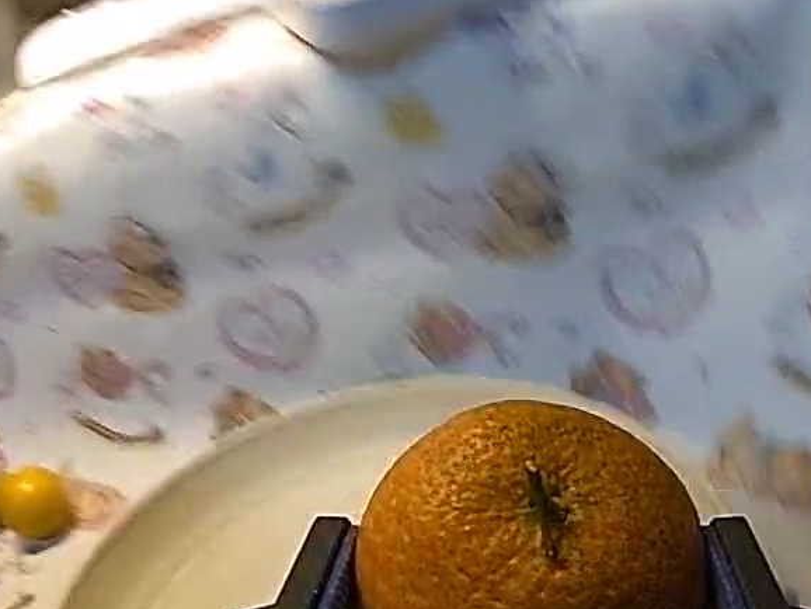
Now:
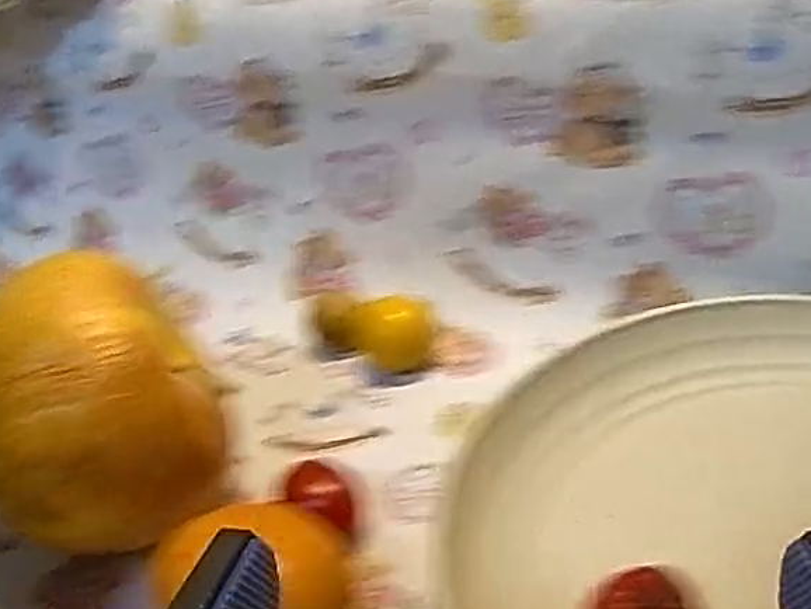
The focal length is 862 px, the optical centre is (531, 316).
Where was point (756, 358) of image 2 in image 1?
[339, 460]
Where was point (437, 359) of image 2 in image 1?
[77, 518]
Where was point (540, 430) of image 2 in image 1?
[141, 575]
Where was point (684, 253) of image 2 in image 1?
[258, 372]
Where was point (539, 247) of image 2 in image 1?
[137, 394]
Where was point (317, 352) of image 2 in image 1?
out of view
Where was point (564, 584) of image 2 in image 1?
out of view
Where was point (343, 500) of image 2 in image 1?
out of view
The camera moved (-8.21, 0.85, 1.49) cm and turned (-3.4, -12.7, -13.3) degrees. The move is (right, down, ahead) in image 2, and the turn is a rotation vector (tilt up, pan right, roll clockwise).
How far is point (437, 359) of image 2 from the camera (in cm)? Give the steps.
Same point in image 1: (77, 518)
Lens distortion: too large to triangulate
Depth ≈ 31.2 cm
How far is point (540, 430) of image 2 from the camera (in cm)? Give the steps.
Same point in image 1: (141, 575)
Lens distortion: too large to triangulate
Depth ≈ 25.3 cm
